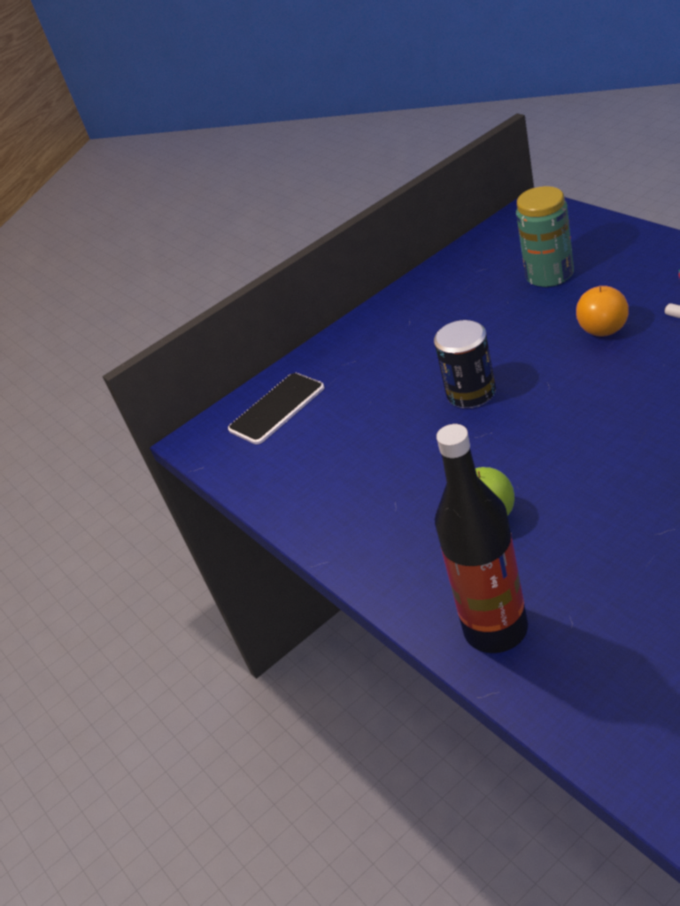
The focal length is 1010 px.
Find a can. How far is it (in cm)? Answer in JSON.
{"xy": [465, 364], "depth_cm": 141.5}
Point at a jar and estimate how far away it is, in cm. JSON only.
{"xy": [544, 236], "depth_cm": 158.5}
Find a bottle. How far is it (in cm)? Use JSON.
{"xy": [478, 551], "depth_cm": 103.1}
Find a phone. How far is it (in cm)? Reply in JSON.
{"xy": [275, 408], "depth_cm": 157.3}
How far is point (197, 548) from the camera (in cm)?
175.2
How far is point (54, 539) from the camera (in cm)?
246.0
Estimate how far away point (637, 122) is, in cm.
332.7
